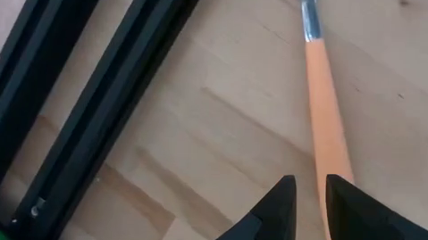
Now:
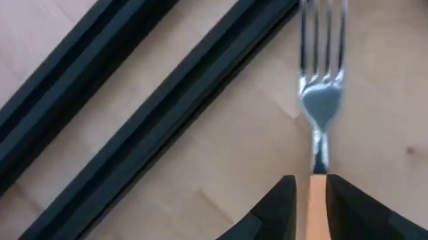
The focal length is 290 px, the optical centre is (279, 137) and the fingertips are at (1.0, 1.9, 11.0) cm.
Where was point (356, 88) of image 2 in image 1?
out of view
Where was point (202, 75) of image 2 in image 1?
out of view
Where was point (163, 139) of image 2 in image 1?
[154, 42]
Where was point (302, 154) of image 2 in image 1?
[295, 29]
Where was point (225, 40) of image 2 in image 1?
out of view
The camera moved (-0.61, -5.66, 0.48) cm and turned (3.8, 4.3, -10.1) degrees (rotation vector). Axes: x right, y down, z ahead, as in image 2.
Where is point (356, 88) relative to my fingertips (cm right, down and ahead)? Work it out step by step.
Same point in image 1: out of view, so can't triangulate
Estimated depth ~ 15.7 cm
Right of the camera = (x - centre x) * depth / focal length = (356 - 279) * 15.7 / 290 = 4.2 cm
Down from the camera = (y - centre y) * depth / focal length = (88 - 137) * 15.7 / 290 = -2.7 cm
From the fingertips = (right, down, depth) - fingertips = (4.2, -2.7, 15.7) - (1.0, 1.9, 11.0) = (3.2, -4.6, 4.7) cm
Would the fingertips close on that exact spot? no
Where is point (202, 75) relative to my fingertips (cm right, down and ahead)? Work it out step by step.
Same point in image 1: out of view, so can't triangulate
Estimated depth ~ 14.5 cm
Right of the camera = (x - centre x) * depth / focal length = (202 - 279) * 14.5 / 290 = -3.9 cm
Down from the camera = (y - centre y) * depth / focal length = (75 - 137) * 14.5 / 290 = -3.1 cm
From the fingertips = (right, down, depth) - fingertips = (-3.9, -3.1, 14.5) - (1.0, 1.9, 11.0) = (-4.9, -5.0, 3.5) cm
Would the fingertips close on that exact spot? no
